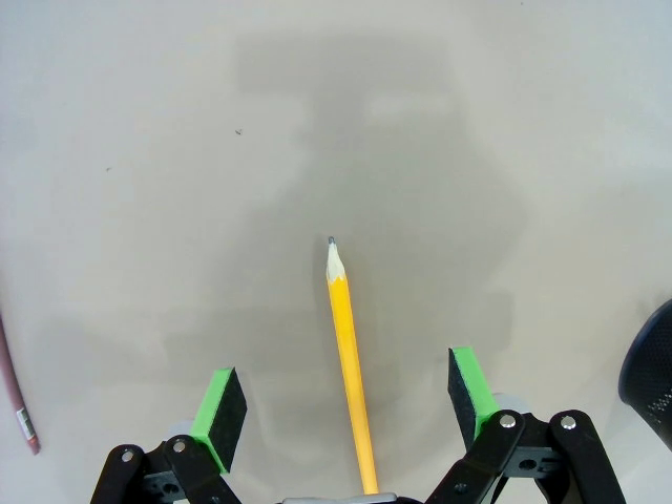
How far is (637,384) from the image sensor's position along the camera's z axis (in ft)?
0.533

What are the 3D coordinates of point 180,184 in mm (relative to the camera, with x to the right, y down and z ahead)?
(-61, -29, 137)

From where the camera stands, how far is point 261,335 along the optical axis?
0.159 metres

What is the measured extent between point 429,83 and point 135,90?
11.3 centimetres

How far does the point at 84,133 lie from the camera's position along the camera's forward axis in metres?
0.128

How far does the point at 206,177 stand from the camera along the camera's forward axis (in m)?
0.137

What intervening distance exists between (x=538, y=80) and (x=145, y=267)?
0.181 metres

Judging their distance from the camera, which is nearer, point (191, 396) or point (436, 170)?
point (436, 170)

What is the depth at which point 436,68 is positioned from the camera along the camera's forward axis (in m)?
0.127

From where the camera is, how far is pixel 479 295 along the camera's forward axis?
0.514ft

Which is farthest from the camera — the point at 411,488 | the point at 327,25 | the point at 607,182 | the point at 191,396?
the point at 411,488

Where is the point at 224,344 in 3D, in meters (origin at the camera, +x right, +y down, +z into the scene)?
(-0.050, 0.038, 0.160)

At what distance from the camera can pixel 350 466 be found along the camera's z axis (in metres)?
0.187

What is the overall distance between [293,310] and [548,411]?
0.509 feet

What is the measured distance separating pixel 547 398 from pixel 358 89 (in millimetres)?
182

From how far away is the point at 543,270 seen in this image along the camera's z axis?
0.154 metres

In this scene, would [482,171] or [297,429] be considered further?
[297,429]
